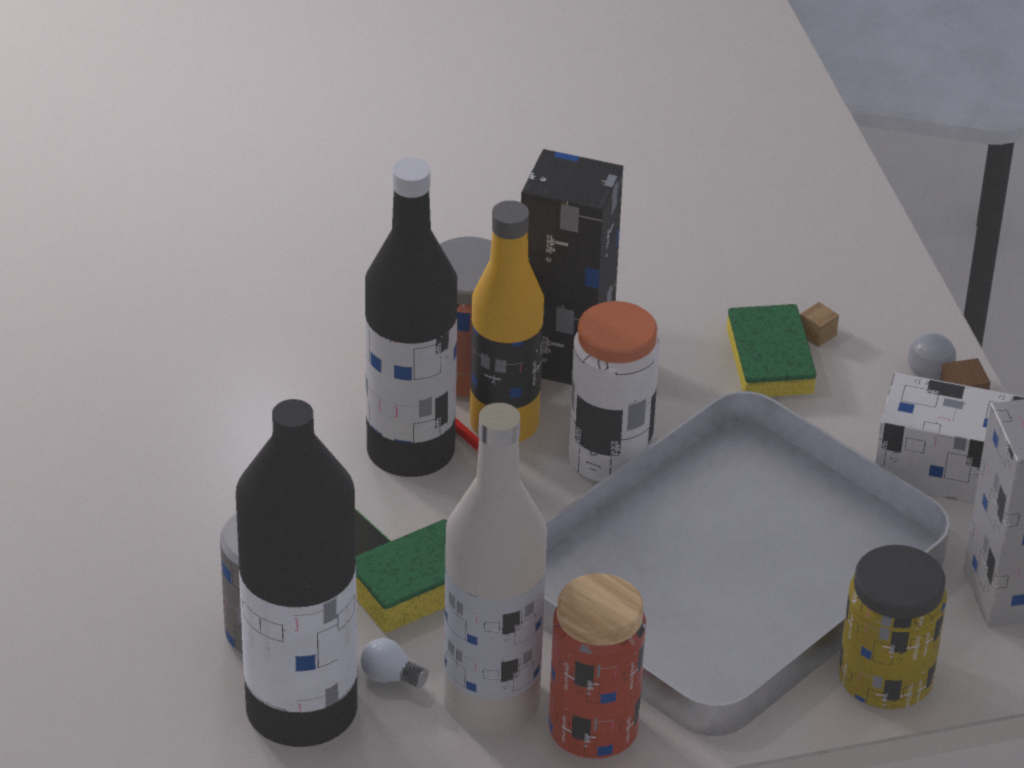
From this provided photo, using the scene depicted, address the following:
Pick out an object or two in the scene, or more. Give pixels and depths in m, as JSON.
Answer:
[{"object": "jar", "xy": [612, 387], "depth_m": 2.668}, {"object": "sponge", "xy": [403, 577], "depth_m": 2.612}]

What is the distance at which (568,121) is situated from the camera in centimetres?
312.3

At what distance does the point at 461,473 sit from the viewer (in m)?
2.754

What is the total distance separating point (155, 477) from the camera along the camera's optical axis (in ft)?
8.994

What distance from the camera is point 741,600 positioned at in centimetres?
264.5

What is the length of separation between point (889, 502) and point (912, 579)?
232 millimetres

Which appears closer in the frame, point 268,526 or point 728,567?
point 268,526

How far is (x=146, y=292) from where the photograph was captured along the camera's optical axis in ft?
9.582

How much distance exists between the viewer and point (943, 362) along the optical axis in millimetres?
2827

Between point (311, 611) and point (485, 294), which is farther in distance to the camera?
point (485, 294)

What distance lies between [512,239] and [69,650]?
48.8 cm

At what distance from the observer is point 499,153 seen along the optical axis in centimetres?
308.4

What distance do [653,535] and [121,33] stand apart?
862 mm

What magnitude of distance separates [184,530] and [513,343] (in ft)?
1.031

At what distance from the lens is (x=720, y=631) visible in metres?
2.618

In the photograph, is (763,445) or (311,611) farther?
(763,445)

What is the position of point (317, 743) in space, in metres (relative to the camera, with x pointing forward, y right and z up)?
(2.521, -0.151, -0.279)

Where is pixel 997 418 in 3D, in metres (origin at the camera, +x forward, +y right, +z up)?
(2.543, 0.380, -0.027)
